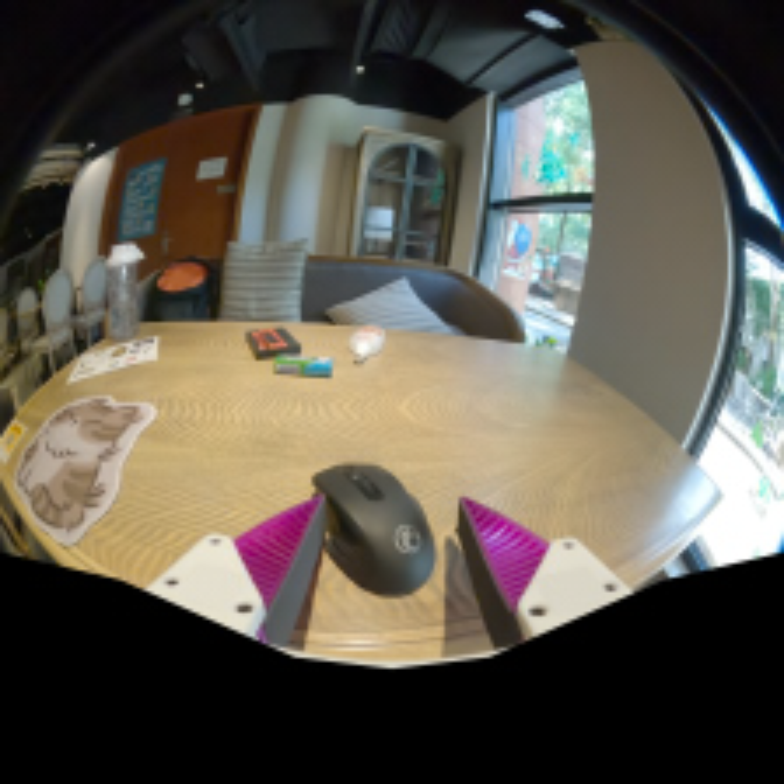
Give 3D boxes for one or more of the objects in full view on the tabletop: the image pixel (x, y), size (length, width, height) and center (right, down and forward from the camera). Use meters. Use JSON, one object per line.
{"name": "black computer mouse", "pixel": [383, 540], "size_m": [0.097, 0.058, 0.040], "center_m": [-0.014, 0.092, 0.191]}

